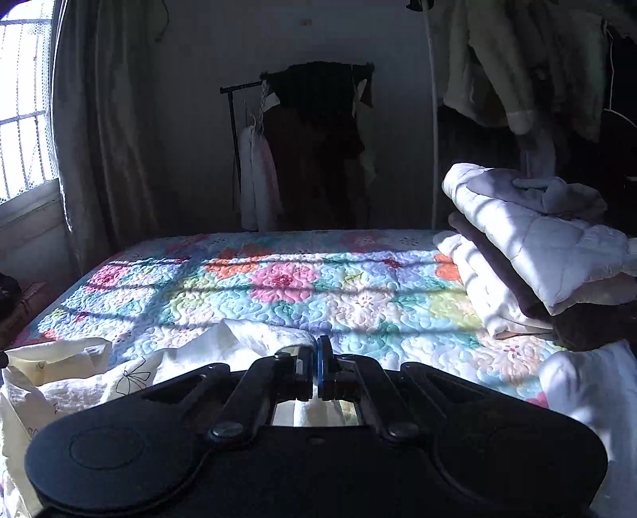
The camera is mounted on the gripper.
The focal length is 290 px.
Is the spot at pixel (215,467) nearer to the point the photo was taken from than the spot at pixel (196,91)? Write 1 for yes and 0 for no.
1

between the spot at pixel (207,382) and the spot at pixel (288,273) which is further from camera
The spot at pixel (288,273)

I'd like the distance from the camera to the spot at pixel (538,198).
358 mm

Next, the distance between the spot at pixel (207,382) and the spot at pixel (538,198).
499 mm

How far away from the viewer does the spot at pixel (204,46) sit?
1042 mm

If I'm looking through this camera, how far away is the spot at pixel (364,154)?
985 mm

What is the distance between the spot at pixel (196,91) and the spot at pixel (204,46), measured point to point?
255 mm

